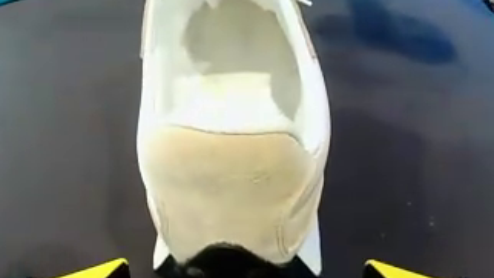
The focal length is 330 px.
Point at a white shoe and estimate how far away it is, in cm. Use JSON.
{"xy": [232, 139], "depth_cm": 8.1}
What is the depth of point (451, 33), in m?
0.336
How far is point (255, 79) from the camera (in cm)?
23.9
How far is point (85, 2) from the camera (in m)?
0.370
